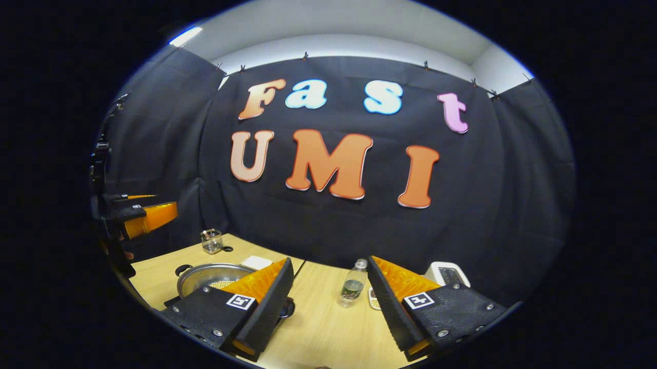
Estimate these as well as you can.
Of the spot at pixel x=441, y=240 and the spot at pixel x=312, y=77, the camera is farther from the spot at pixel x=312, y=77.
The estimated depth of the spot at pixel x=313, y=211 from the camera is 72 centimeters.
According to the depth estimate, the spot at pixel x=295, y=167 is 72 centimeters from the camera.
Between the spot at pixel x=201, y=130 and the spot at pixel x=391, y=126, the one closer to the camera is the spot at pixel x=391, y=126.
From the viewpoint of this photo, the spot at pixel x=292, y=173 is 72 centimeters away.
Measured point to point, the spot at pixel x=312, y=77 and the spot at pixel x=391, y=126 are 53 centimeters apart.
